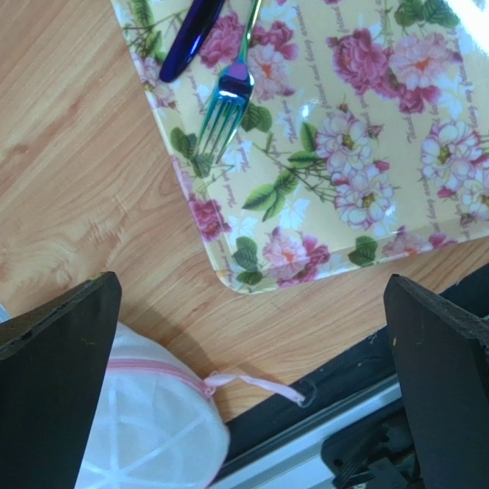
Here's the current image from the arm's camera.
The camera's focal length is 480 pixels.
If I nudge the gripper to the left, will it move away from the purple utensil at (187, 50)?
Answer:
no
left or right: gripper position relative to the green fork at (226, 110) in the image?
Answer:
right
